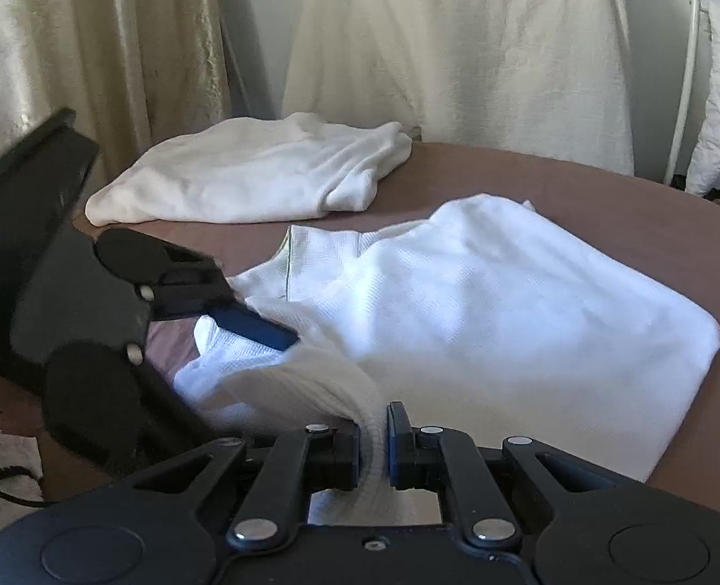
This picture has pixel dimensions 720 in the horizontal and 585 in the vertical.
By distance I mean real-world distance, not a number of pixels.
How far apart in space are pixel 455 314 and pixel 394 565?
245mm

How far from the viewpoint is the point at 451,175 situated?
50.1 centimetres

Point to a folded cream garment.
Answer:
[250,174]

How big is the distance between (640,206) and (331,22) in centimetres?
69.6

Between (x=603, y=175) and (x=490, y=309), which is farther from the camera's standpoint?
(x=603, y=175)

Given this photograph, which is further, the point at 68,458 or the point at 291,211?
the point at 291,211

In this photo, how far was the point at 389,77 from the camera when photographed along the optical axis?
0.744m

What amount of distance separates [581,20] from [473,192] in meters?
0.530

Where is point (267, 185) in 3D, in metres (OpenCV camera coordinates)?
(-0.107, -0.125, 0.451)

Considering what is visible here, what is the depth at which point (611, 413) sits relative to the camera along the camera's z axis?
206 millimetres

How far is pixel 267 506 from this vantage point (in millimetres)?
62

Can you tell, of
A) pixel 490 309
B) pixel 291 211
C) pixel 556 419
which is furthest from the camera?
pixel 291 211

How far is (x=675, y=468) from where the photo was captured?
0.571 feet

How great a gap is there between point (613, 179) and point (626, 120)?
0.903 ft

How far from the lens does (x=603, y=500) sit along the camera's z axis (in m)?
0.056

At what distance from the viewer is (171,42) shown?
92.5cm

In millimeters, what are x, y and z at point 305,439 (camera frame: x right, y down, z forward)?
(-13, 36, 94)

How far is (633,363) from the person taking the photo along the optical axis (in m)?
0.236
